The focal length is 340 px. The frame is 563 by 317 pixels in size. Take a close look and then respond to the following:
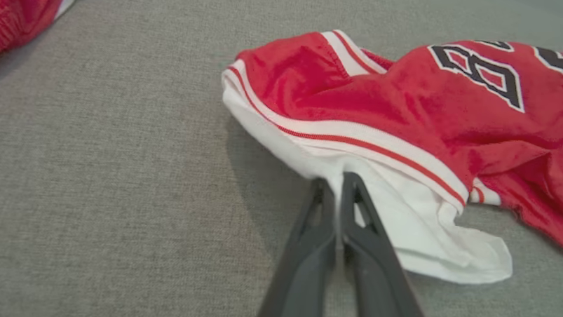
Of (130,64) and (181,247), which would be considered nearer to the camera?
(181,247)

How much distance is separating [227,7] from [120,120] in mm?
120

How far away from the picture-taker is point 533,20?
346mm

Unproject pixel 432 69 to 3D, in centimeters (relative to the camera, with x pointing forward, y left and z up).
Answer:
(19.1, -8.9, 5.3)

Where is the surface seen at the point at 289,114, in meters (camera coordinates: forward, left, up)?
(0.185, -0.005, 0.023)

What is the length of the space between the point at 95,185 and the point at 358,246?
151mm

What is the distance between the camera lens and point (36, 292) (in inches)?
6.32

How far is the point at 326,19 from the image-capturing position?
27.2 cm

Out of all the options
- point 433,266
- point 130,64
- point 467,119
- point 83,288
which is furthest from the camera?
point 130,64

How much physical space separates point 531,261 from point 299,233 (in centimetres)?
18.5

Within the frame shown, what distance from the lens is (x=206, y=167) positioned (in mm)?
192

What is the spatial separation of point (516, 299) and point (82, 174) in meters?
0.241

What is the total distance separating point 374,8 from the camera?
0.294m

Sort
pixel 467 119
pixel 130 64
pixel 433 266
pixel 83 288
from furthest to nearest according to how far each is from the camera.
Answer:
pixel 130 64
pixel 467 119
pixel 83 288
pixel 433 266

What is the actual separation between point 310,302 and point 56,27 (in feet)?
0.804

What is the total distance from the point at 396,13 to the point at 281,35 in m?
0.118

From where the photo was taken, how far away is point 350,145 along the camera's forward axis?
172mm

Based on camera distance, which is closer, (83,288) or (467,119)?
(83,288)

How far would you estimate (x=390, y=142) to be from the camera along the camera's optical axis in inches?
6.86

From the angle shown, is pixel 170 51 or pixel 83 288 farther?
pixel 170 51

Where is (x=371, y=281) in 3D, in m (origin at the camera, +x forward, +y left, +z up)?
(0.068, -0.018, -0.025)

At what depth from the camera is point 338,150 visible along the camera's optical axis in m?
0.169

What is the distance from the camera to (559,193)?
180mm
